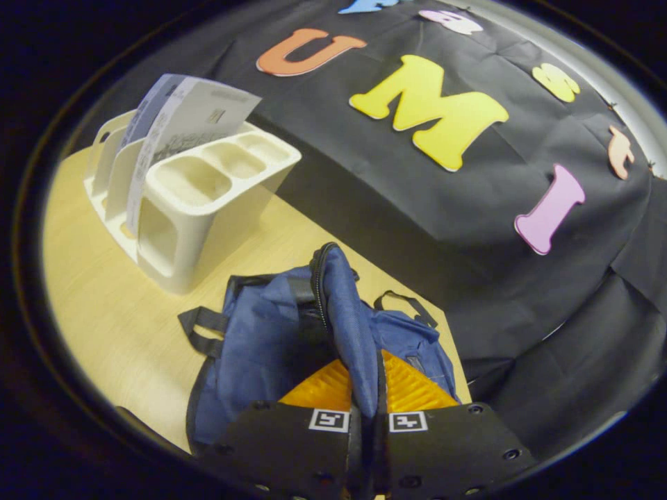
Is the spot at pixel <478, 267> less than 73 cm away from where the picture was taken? yes
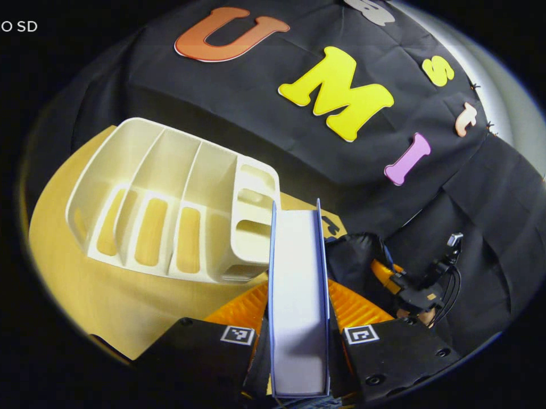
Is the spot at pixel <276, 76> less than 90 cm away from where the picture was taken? yes
